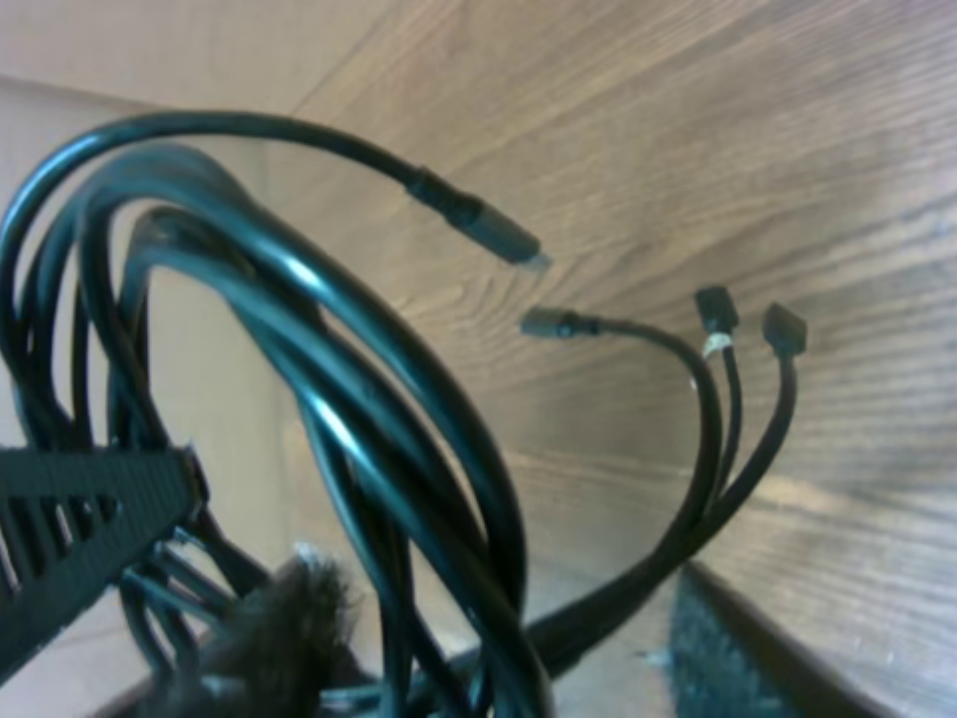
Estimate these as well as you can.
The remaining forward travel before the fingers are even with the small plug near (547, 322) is 318 millimetres.
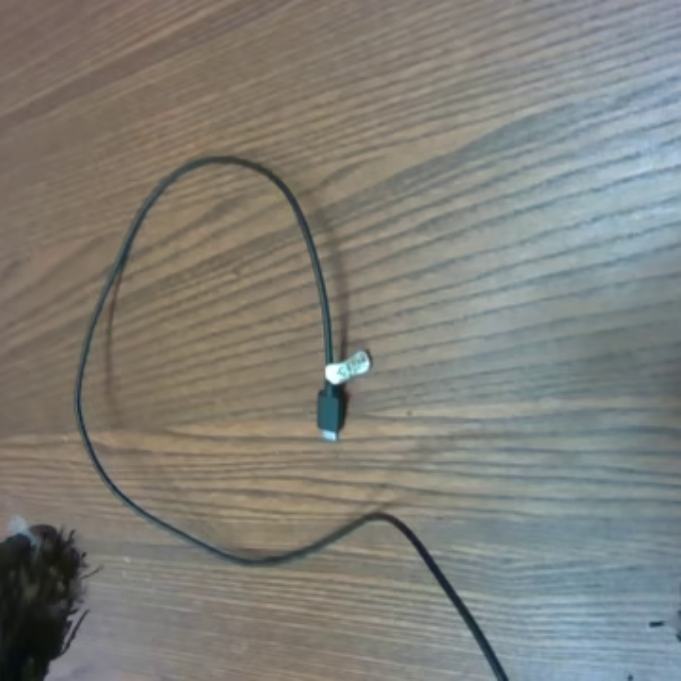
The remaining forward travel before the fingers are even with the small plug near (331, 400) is 191 millimetres.
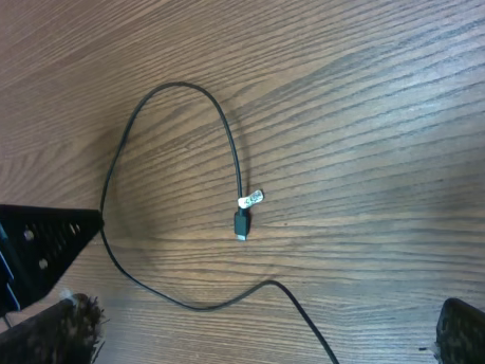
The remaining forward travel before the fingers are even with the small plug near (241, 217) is 193 millimetres.
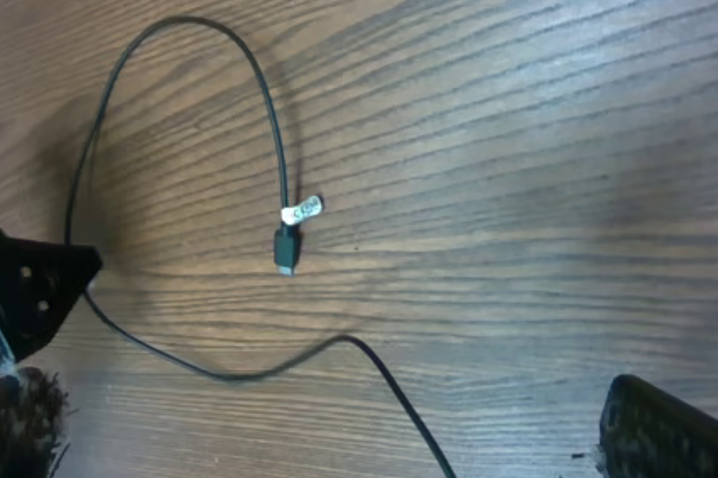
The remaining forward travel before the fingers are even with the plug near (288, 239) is 193 millimetres.
